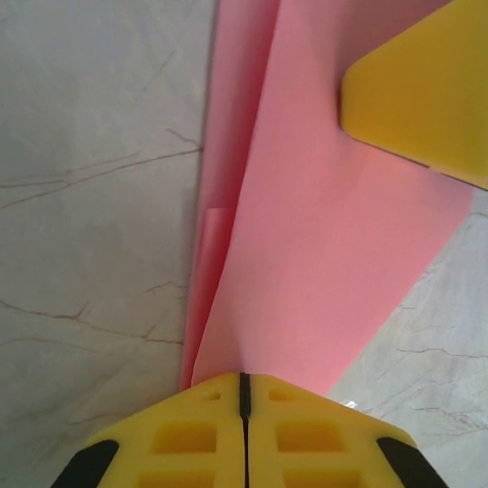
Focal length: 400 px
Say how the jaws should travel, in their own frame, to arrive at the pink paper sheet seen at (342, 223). right by 25mm, up by 32mm, forward by 27mm
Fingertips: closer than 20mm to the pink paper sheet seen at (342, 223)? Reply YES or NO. NO
